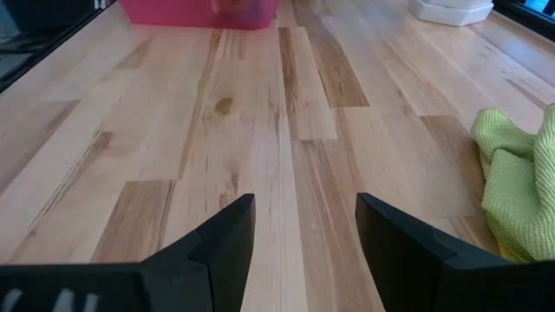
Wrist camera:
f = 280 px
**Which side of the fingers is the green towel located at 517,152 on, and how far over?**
16.6 centimeters to the right.

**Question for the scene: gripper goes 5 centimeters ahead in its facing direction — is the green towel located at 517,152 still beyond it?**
Yes.

